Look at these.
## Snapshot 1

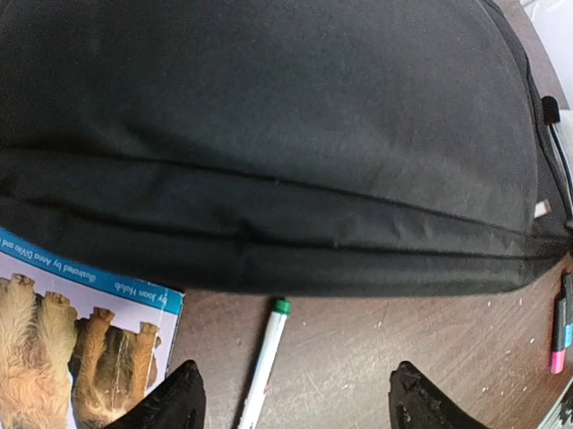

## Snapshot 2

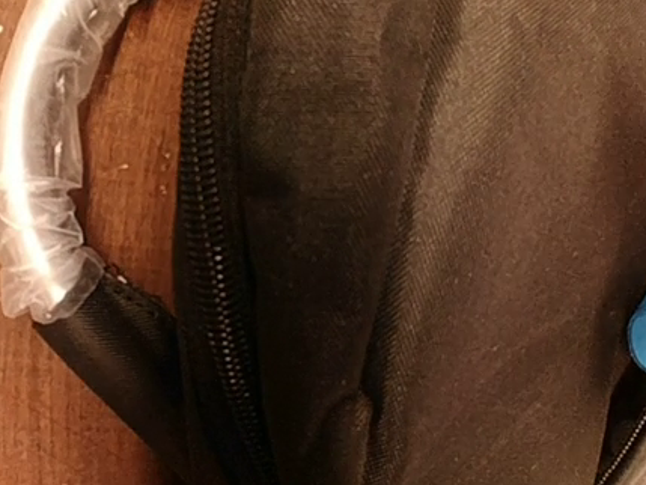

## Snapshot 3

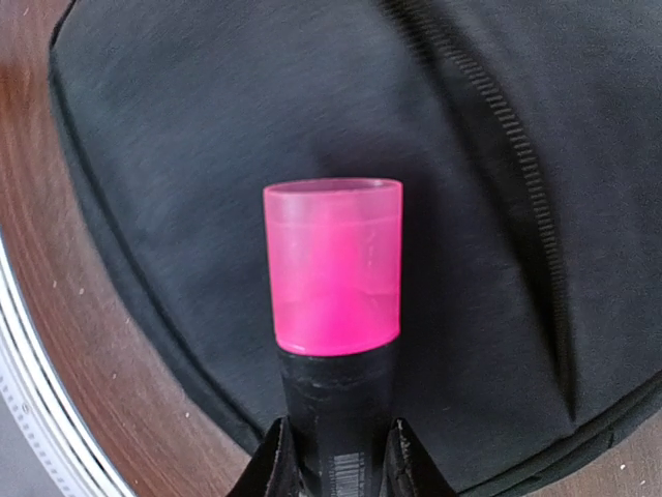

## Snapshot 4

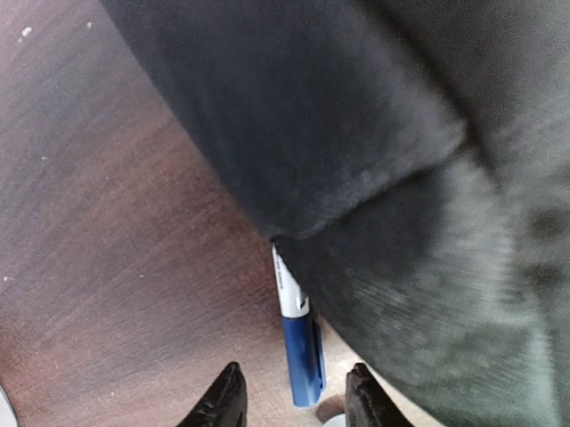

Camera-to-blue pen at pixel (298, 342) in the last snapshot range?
That's 4.1 in.

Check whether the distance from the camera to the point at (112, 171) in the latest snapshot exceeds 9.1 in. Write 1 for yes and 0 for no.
0

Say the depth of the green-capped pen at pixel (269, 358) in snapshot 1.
I'd estimate 6.1 in.

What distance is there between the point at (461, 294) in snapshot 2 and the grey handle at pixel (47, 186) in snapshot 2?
I get 3.7 in.

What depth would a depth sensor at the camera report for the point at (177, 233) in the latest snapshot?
It's about 4.3 in away.

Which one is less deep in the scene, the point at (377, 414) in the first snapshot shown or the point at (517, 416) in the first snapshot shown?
It's the point at (377, 414) in the first snapshot shown.

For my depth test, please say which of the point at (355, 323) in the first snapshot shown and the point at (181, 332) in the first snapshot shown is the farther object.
The point at (355, 323) in the first snapshot shown is further away.

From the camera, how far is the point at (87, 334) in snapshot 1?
It's about 4.9 in away.

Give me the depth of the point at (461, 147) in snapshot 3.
Somewhere near 3.0 in.

